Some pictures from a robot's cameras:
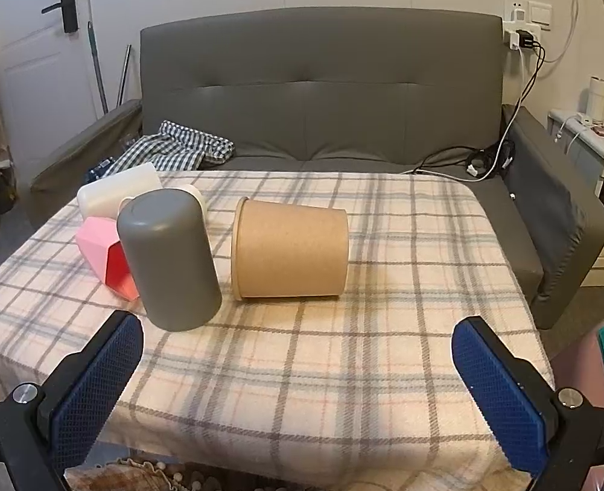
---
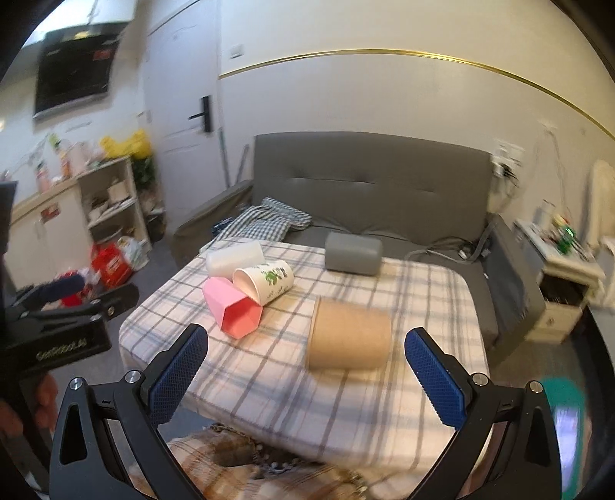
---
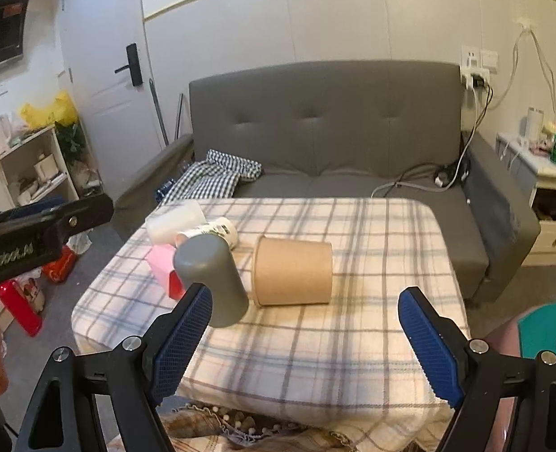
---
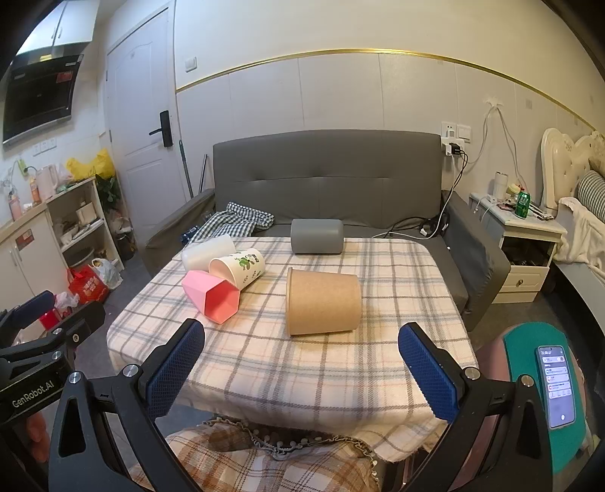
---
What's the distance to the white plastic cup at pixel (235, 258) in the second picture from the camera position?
~0.40 metres
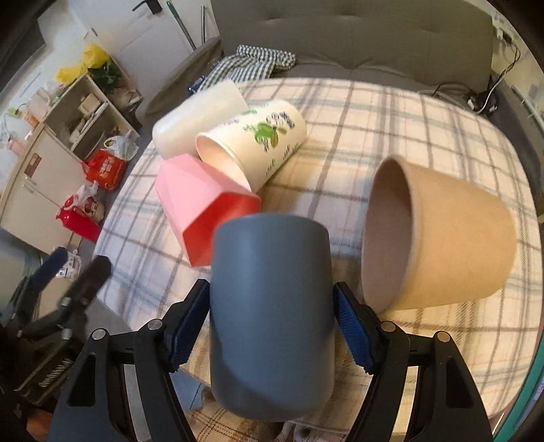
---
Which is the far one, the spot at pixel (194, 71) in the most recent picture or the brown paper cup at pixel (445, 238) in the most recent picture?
the spot at pixel (194, 71) in the most recent picture
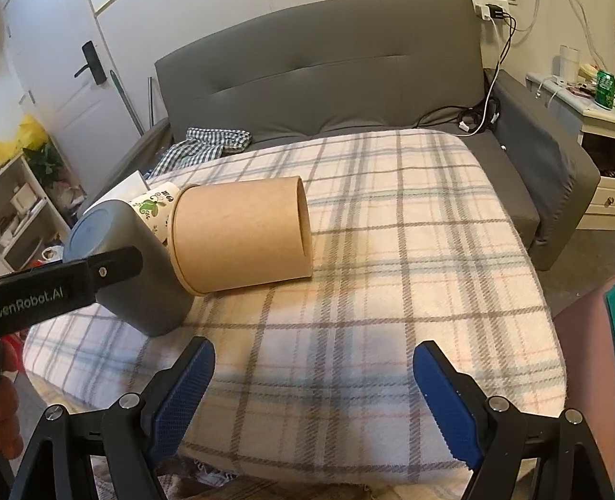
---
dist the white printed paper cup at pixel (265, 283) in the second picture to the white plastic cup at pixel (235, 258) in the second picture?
~0.09 metres
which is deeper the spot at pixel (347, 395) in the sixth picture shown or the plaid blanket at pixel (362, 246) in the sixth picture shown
the plaid blanket at pixel (362, 246) in the sixth picture shown
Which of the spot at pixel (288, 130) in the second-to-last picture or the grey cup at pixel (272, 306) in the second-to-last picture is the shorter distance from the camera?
the grey cup at pixel (272, 306) in the second-to-last picture
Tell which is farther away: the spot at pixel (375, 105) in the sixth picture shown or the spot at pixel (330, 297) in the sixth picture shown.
the spot at pixel (375, 105) in the sixth picture shown
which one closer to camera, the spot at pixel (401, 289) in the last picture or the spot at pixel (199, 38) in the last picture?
the spot at pixel (401, 289) in the last picture
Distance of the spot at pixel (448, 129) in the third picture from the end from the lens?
~0.86 metres
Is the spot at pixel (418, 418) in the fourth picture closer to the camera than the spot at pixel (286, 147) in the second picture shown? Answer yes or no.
yes
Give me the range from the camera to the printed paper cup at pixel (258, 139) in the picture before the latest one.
~0.14 metres
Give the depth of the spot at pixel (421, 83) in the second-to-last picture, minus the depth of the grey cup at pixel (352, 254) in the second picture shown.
0.07 metres
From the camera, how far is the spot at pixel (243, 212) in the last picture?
~0.18 metres
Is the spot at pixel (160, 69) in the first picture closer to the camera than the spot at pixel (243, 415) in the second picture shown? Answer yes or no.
no
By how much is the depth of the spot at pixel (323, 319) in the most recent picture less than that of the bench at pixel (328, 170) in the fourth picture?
0.82 metres
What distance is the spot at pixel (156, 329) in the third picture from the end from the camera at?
~0.31 metres
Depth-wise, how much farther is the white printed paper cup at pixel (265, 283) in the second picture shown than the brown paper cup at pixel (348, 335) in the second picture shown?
~0.11 metres
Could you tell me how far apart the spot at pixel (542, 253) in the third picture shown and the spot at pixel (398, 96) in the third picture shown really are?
~0.91 metres
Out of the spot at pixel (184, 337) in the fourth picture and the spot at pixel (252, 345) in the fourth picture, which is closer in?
the spot at pixel (184, 337) in the fourth picture
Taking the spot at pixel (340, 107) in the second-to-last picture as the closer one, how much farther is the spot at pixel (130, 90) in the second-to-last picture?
~1.05 metres
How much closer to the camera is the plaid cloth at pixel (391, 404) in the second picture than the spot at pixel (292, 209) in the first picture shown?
0.08 metres
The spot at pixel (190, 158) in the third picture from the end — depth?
~1.28 metres
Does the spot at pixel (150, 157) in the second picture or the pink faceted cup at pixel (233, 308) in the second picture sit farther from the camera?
the spot at pixel (150, 157) in the second picture
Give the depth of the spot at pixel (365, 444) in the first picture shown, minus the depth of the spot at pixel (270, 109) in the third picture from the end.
-0.83 metres
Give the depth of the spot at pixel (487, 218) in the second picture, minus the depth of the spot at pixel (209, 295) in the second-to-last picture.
0.71 metres
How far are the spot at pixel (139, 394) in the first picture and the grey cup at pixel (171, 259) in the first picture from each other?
~0.11 metres
